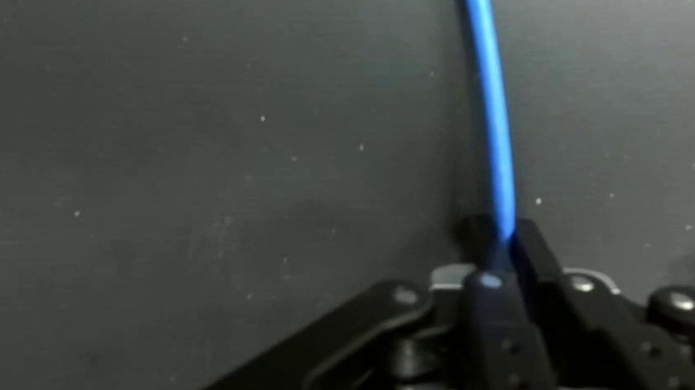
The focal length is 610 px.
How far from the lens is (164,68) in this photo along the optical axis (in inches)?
6.89

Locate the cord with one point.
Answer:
[486,55]

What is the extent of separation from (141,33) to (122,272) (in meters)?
0.073

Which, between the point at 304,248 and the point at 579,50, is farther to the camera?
the point at 304,248

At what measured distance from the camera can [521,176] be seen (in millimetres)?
170

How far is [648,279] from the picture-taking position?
0.173 m

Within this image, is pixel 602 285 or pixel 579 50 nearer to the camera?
pixel 602 285

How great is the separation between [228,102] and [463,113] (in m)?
0.066

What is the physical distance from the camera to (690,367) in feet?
0.297

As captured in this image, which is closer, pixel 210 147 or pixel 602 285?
pixel 602 285

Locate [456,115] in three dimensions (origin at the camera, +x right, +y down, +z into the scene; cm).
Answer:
(3.1, -2.2, 16.8)

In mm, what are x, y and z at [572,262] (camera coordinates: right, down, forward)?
(66, 20, 175)

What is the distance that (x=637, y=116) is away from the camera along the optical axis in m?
0.161

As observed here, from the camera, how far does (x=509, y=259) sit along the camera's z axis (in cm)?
15.2

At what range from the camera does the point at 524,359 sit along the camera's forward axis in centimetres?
9.3

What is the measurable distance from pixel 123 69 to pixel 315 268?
7.9 centimetres

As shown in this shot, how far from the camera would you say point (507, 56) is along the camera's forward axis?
162 millimetres
